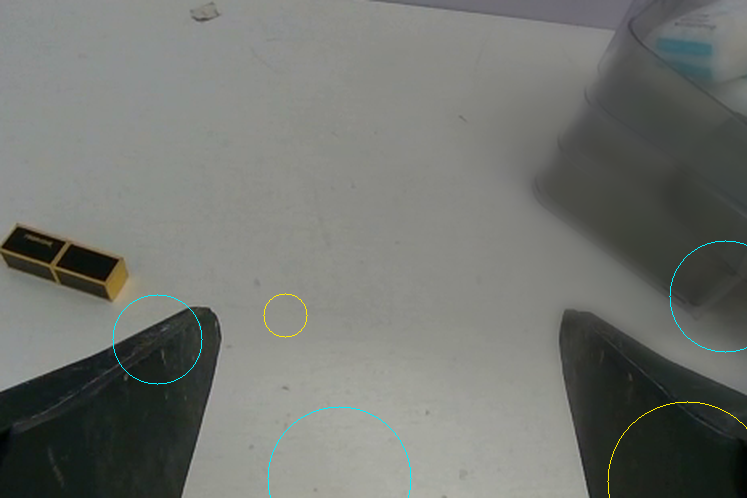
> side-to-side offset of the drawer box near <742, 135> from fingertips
Right 9.5 inches.
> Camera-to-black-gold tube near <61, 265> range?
~15.8 inches.
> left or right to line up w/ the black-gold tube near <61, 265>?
Left.
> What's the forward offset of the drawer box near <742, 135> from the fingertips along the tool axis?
~10.6 inches.
